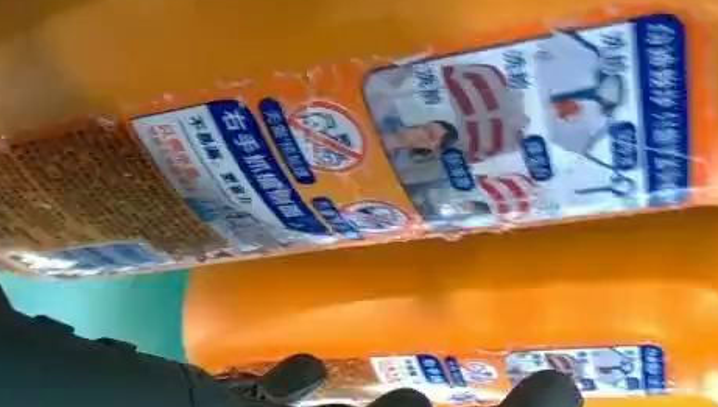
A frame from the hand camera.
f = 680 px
How much distance separates the camera from the spot at pixel (461,343)? Tell me briefly.
Around 8.9 inches.
What's the camera's distance to the spot at pixel (609,172)? Tell me briefly.
That's 4.8 inches.
Depth reading at the spot at pixel (589,375)? Tell me briefly.
Looks like 8.7 inches.
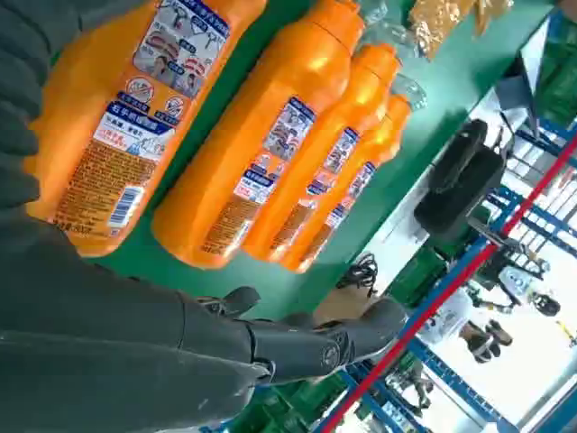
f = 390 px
How much distance separates the camera from the spot at pixel (137,73)? Tell me briefly.
Around 8.8 inches.
What's the camera's distance to the spot at pixel (107,181)? Tell me briefly.
That's 9.7 inches.
Depth reading at the spot at pixel (154,253)? Tell me briefly.
Looks like 16.4 inches.
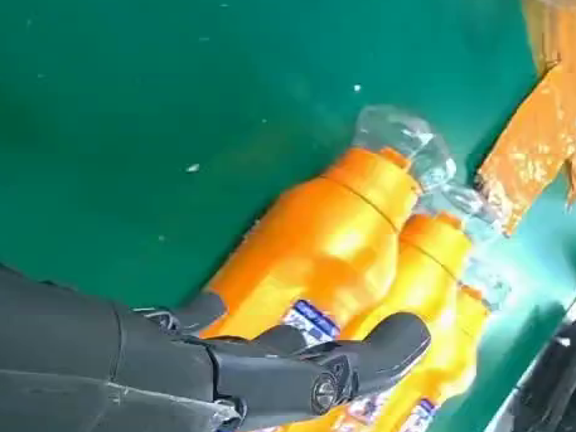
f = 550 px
How much distance separates the camera from the spot at pixel (179,24)? Tell me briefly.
Around 9.0 inches.
What's the camera's distance to the spot at pixel (338,217)? Tell me briefly.
That's 10.7 inches.
Depth reading at the spot at pixel (231,150)? Tell me briefly.
Looks like 10.7 inches.
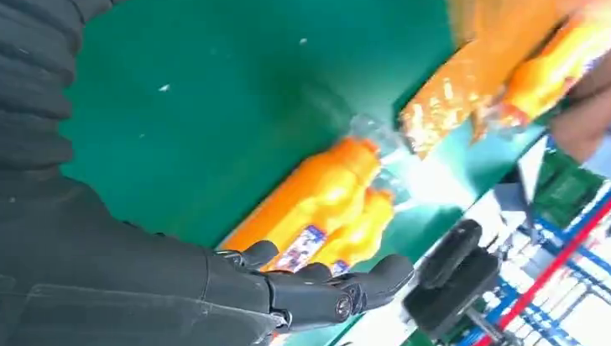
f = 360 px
How much distance separates the camera from the spot at pixel (469,296)? Tell me briefly.
Around 32.1 inches.
What's the camera's distance to the spot at pixel (218,228)? Tell me briefly.
That's 13.8 inches.
Depth reading at the spot at pixel (175,37)? Tell me briefly.
Looks like 9.1 inches.
